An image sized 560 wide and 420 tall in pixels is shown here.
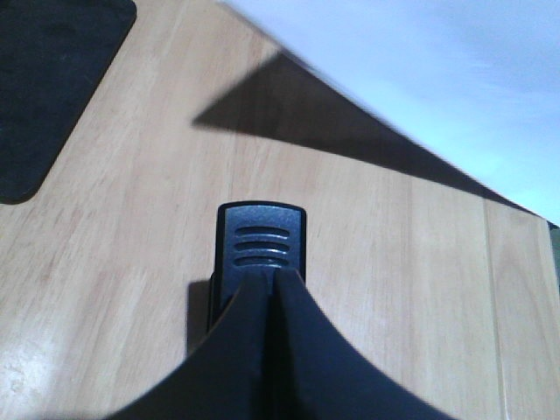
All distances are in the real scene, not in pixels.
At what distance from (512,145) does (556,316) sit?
0.10 meters

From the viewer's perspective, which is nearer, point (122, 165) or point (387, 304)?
point (387, 304)

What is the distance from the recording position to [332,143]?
27.6cm

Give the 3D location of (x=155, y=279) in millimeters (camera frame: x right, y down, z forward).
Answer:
(-58, 44, 220)

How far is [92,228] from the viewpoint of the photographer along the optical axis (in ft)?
0.75

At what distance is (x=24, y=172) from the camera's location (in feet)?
0.77

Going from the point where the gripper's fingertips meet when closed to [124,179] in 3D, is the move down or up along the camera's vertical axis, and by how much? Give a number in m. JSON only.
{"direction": "up", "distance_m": 0.037}

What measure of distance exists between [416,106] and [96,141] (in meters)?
0.18

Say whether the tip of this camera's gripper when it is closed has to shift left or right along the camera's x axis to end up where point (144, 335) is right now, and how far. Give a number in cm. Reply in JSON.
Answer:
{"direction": "left", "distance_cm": 5.9}

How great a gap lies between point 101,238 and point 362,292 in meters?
0.14

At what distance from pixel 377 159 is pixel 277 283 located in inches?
7.31

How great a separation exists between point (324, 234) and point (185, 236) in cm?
7.7

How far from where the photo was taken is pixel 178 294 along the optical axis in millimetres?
217

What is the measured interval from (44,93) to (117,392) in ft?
0.58

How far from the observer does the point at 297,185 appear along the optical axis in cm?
25.8

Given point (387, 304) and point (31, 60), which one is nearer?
point (387, 304)

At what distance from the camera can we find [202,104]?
279 millimetres

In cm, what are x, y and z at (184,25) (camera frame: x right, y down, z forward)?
(-6.2, -12.0, 31.4)

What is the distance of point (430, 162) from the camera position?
0.911ft

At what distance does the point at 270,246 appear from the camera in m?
0.14

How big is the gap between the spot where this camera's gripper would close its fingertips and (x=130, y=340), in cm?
11.4

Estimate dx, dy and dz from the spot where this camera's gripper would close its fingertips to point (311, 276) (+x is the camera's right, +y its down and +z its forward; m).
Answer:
(0.022, 0.015, 0.111)

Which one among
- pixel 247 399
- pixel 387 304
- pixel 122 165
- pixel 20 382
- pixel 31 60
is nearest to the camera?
pixel 247 399

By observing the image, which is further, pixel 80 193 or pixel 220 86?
pixel 220 86

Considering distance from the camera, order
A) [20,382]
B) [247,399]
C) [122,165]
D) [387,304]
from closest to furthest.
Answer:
1. [247,399]
2. [20,382]
3. [387,304]
4. [122,165]

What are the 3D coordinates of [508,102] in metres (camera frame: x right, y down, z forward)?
(0.133, -0.050, 0.242)

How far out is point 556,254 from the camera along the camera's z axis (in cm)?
25.7
